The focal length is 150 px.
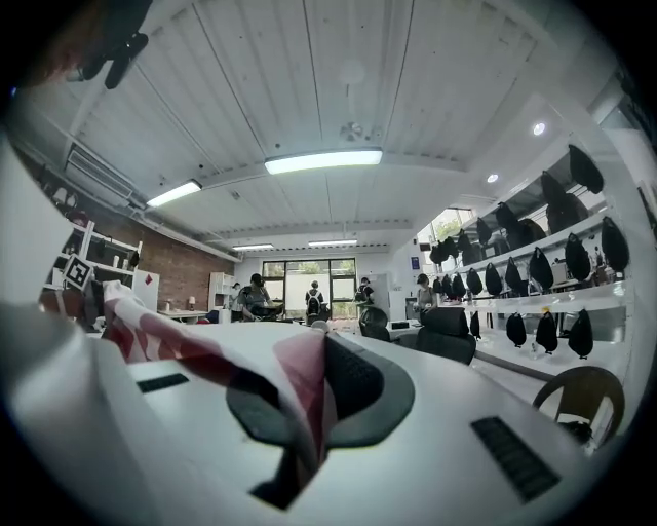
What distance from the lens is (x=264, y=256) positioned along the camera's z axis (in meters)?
4.872

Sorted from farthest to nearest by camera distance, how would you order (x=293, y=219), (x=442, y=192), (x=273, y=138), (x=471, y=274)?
1. (x=293, y=219)
2. (x=442, y=192)
3. (x=273, y=138)
4. (x=471, y=274)

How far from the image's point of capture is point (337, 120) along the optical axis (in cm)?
128.3

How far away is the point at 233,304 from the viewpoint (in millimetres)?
4370

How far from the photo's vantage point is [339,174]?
6.778ft

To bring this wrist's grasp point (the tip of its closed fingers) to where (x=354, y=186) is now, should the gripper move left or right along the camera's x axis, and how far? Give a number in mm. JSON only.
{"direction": "right", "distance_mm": 437}

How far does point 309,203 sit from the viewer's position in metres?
2.787

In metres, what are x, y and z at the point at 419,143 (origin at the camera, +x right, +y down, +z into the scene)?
(1.102, -1.373, 1.459)

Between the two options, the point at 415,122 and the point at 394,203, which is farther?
the point at 394,203

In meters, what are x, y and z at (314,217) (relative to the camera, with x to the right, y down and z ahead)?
(-0.280, -0.861, 3.264)

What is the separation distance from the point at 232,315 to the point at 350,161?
5.219 m

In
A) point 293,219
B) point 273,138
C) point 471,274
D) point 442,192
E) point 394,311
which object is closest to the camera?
point 471,274

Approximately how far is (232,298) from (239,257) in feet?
4.572

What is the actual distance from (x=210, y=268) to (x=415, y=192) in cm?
587.3

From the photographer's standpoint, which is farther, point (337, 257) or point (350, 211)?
point (337, 257)

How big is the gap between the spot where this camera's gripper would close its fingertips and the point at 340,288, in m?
4.680

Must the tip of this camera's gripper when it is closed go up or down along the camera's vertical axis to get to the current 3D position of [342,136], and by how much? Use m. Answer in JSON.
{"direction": "up", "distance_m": 1.083}

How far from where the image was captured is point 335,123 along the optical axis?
132.0 centimetres

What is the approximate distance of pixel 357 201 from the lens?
274.2cm

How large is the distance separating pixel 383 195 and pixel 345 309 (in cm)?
351.8

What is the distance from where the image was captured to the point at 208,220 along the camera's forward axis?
10.036 feet

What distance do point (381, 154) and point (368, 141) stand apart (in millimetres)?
396

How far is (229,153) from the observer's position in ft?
5.052

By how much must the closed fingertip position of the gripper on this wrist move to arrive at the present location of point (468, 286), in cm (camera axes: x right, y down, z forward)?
(141.0, 23.3, 111.5)

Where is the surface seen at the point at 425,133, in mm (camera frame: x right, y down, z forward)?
(1110, -1412, 1306)

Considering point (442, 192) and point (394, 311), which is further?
point (394, 311)

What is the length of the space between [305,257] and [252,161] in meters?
3.291
